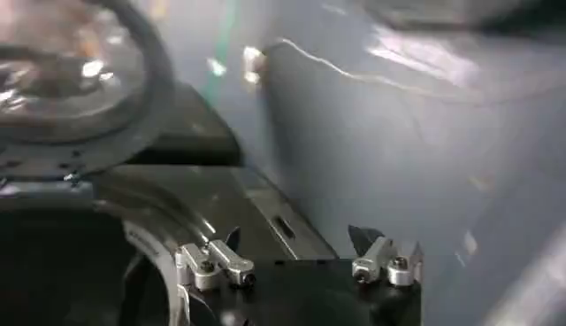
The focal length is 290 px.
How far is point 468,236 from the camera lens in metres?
0.324

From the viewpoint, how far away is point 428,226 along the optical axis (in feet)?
1.175

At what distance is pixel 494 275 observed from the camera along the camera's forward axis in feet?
0.983

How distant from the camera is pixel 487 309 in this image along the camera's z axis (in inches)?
11.81

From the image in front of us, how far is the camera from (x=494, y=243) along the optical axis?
0.304 meters

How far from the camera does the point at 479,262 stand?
0.312 meters

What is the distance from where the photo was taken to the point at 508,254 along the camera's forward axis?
294 mm

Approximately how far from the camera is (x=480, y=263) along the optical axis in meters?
0.311

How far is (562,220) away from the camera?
26.8cm
